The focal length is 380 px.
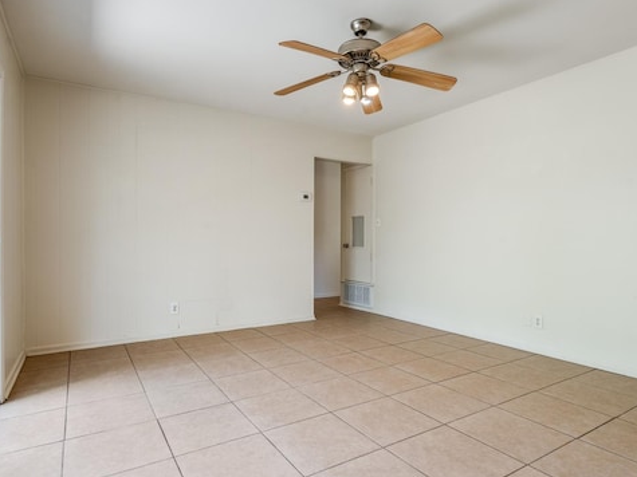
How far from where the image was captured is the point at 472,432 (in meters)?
2.28

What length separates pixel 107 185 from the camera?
12.9 feet

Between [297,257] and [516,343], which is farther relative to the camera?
[297,257]

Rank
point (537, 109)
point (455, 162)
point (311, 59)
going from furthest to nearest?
point (455, 162) > point (537, 109) > point (311, 59)

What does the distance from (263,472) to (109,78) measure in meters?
3.71

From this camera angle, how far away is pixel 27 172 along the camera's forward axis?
358 cm

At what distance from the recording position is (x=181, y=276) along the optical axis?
14.2 ft

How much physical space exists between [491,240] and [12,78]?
15.7 ft

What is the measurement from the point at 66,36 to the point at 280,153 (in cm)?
261

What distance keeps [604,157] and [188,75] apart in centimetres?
385

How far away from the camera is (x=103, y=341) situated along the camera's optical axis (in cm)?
391

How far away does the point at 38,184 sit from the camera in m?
3.63

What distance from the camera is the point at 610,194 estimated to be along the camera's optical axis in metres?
3.38

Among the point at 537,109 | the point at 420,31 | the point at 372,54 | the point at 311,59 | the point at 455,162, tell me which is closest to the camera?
the point at 420,31

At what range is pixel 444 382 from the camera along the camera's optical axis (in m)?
3.07

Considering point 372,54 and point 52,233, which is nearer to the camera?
point 372,54

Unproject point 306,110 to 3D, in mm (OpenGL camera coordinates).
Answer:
(-154, 1554, -4634)

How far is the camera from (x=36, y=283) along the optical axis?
11.9 feet

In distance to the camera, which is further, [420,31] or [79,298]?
[79,298]

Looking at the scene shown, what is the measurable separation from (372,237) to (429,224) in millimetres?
1108

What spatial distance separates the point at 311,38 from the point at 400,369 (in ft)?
9.32

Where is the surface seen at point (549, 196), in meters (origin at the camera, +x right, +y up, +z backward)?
(2.24, 0.41, -3.80)

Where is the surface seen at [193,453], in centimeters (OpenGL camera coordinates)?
(-66, -114, -200)
